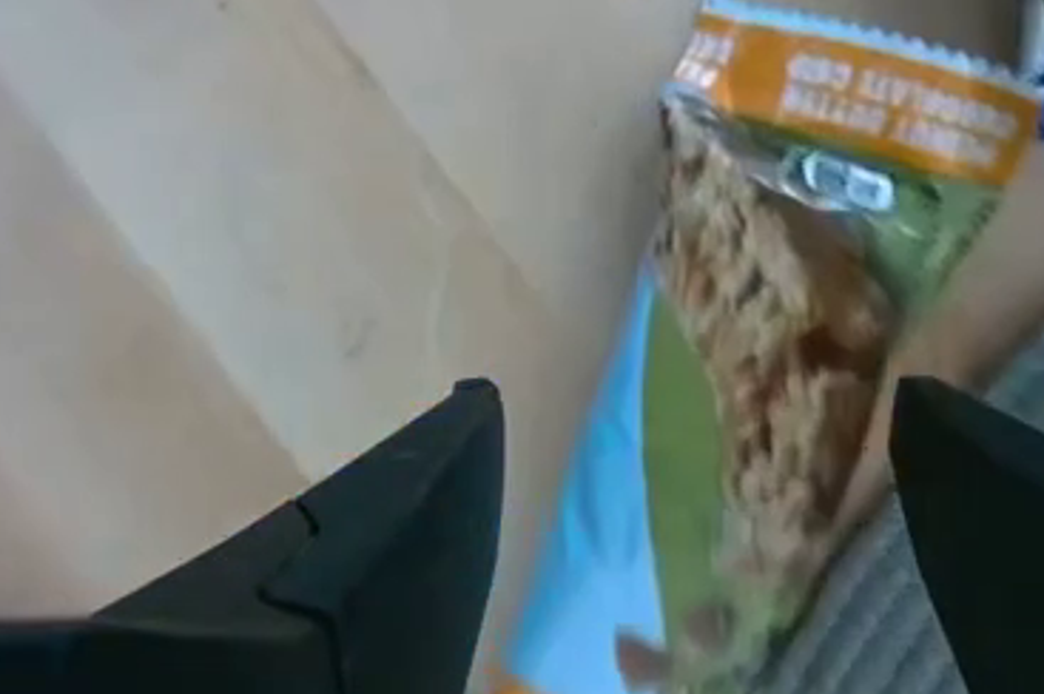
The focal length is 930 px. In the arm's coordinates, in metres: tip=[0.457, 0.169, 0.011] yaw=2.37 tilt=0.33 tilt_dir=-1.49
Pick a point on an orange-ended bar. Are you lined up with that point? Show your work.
Orange-ended bar: at (795, 305)
Spot straight below the gripper: (723, 430)
Error right in the image ≈ 0.007 m
Error up in the image ≈ 0.015 m
Image right, in the arm's axes = (cos(yaw), sin(yaw)) = (cos(2.37), sin(2.37)) = (-0.717, 0.697)
Image up, in the arm's axes = (-sin(yaw), cos(yaw)) = (-0.697, -0.717)
Move = error right × image right + error up × image up = 0.007 × (-0.717, 0.697) + 0.015 × (-0.697, -0.717) = (-0.015, -0.006) m
Goal = tip + move = (0.457, 0.169) + (-0.015, -0.006) = (0.442, 0.163) m
Length of the move = √((-0.015)² + (-0.006)²) = 0.016 m
Lined up (within 0.02 m)? 0.016 < 0.02, so yes
